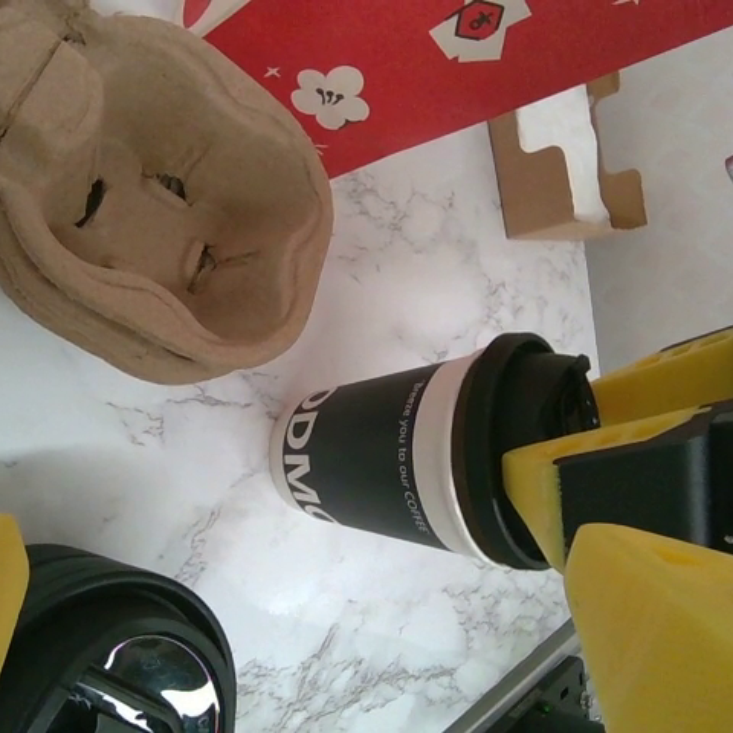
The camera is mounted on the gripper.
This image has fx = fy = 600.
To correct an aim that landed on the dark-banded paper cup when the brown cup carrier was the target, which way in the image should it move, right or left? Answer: left
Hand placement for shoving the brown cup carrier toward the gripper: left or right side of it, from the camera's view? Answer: left
